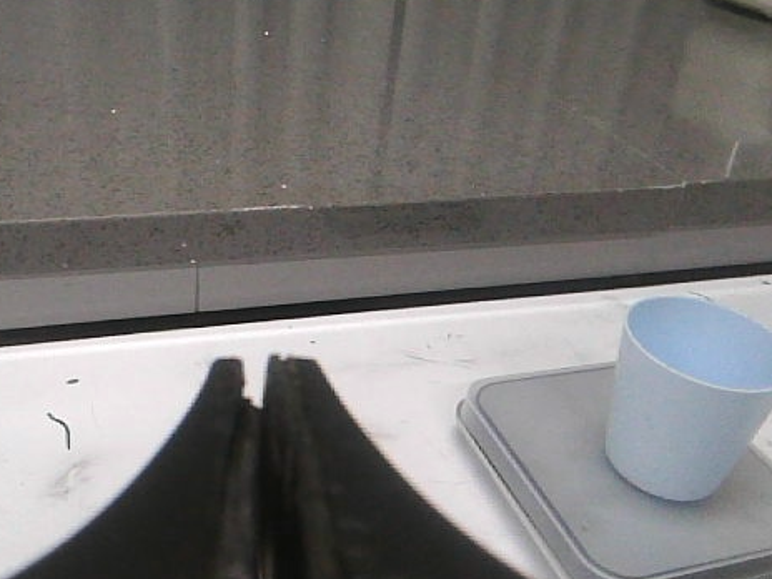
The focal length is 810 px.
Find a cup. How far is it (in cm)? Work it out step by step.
Location: (669, 421)
Endpoints: (639, 486), (728, 309)
Size in the image = √((728 - 639)² + (486 - 309)²) = 198 px
Real size ≈ 10.0 cm
Distance = focal length × real size / size in the image = 810 × 10.0 / 198 = 40.9 cm
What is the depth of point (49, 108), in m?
0.69
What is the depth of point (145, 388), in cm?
52.4
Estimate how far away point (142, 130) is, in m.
0.66
